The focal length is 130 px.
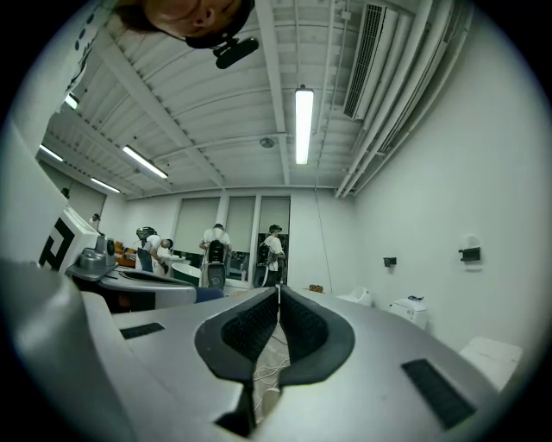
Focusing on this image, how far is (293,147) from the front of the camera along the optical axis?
2.164m

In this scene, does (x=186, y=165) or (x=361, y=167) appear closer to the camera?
(x=361, y=167)

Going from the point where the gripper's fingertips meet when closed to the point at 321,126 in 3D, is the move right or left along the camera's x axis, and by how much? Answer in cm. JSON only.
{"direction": "right", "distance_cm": 64.2}

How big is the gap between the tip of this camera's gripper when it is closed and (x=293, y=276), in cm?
291.2

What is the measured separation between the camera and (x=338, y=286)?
254.7 cm

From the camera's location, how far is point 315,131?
1642mm

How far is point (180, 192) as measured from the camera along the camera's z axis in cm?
343.4

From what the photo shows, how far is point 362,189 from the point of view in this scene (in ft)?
8.312

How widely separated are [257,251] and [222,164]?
2.104 m

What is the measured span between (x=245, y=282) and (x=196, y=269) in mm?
1291

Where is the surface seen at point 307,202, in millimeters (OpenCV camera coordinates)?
(683, -509, 3155)

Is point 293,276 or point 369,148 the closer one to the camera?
point 369,148

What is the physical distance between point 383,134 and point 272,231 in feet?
8.275

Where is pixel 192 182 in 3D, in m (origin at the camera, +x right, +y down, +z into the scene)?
(-2.582, -1.205, 3.378)

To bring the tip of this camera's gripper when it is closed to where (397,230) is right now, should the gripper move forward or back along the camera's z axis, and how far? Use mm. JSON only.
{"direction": "forward", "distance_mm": 1394}

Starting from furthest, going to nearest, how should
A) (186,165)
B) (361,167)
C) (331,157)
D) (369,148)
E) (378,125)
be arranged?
(186,165)
(331,157)
(361,167)
(369,148)
(378,125)

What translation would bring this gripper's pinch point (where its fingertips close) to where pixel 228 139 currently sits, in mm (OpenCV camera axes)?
(-771, -1338, 1627)

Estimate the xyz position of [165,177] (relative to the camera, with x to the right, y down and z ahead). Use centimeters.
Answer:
(-274.0, -109.4, 244.4)

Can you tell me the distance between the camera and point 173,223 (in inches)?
132.99

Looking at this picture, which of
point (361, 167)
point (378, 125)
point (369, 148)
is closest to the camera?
point (378, 125)

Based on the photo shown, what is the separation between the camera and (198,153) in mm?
2192

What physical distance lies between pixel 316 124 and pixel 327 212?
1940 millimetres

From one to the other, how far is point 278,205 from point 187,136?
250.6 cm

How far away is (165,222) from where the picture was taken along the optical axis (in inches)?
133.95

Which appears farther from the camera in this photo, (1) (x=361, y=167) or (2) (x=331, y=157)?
(2) (x=331, y=157)

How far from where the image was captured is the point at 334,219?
2.935 m

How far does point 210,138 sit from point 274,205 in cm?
211.0
